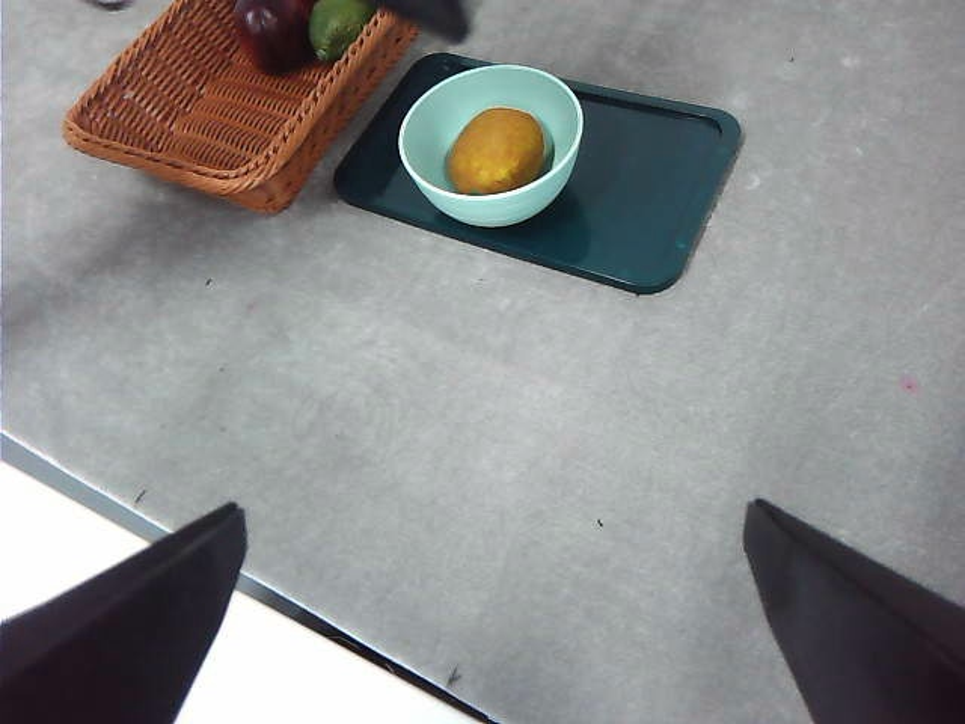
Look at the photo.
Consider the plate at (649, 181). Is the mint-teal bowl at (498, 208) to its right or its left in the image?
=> left
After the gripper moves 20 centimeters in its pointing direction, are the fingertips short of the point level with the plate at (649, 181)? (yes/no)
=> yes
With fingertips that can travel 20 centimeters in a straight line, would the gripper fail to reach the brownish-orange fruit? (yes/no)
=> yes
